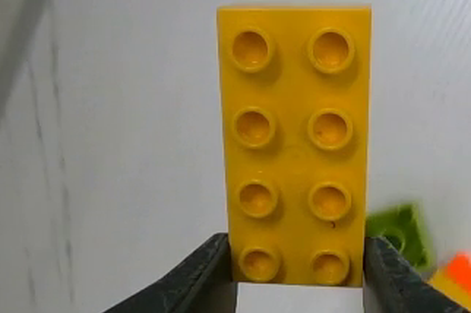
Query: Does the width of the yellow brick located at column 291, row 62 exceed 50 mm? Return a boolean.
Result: false
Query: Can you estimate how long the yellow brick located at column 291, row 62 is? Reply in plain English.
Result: At its longest, the yellow brick located at column 291, row 62 measures roughly 63 mm.
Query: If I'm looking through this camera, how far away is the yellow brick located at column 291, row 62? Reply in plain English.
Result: From the viewpoint of this photo, the yellow brick located at column 291, row 62 is 121 mm away.
